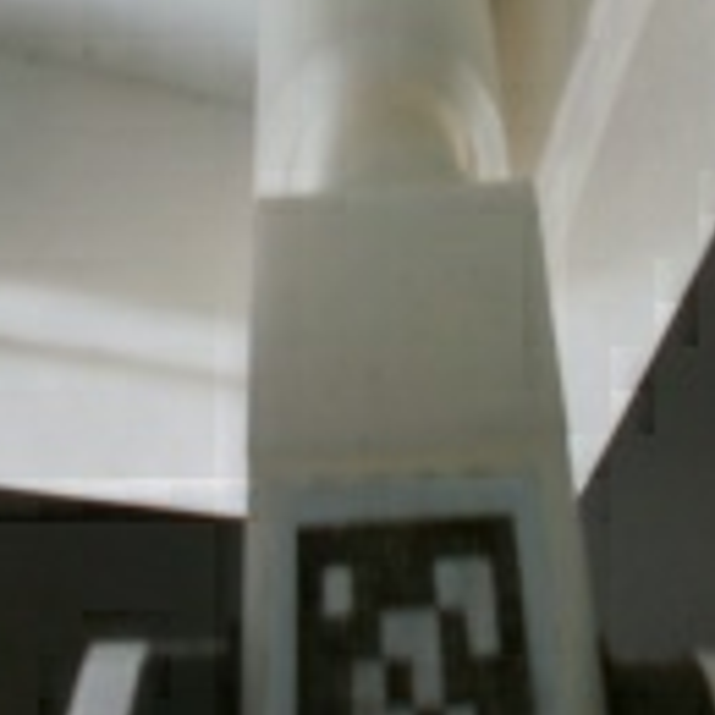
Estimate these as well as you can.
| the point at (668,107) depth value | 10.7 centimetres |
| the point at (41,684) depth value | 23.5 centimetres |
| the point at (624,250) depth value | 11.9 centimetres |
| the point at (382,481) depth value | 7.3 centimetres |
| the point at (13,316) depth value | 11.8 centimetres |
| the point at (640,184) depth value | 11.3 centimetres |
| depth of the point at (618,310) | 12.5 centimetres |
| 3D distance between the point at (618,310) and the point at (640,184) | 1.5 centimetres |
